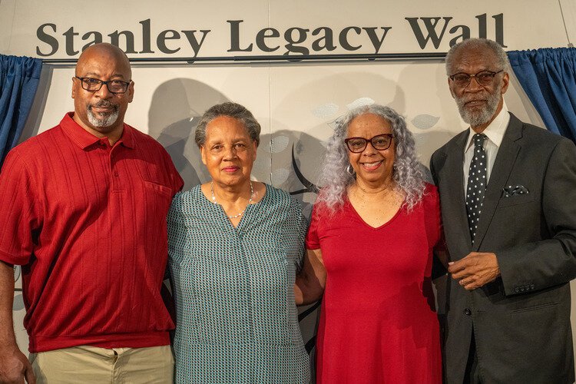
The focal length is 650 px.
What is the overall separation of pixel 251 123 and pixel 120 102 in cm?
58

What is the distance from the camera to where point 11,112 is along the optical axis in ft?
10.9

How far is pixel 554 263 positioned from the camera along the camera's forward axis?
8.41ft

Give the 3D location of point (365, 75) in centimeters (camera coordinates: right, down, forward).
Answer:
(43, -64, 355)

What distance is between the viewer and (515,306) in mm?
2662

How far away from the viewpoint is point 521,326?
104 inches

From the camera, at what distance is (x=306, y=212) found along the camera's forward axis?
139 inches

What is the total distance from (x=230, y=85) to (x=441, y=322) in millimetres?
1709

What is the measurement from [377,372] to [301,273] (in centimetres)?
64

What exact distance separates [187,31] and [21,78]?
90 centimetres

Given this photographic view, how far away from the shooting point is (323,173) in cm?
311

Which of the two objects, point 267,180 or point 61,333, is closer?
point 61,333

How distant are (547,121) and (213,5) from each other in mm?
1882

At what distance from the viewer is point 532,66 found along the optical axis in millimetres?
3438

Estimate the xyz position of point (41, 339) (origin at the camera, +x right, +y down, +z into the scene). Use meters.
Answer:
(-1.04, 0.62, 2.73)

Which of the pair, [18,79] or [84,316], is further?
[18,79]

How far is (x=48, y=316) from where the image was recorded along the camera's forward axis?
2.72 m

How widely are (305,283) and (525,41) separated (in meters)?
1.78

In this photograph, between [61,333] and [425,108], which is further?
[425,108]

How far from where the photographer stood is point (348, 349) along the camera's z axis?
285 cm

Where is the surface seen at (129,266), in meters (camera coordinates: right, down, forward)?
(-0.67, 0.32, 2.73)
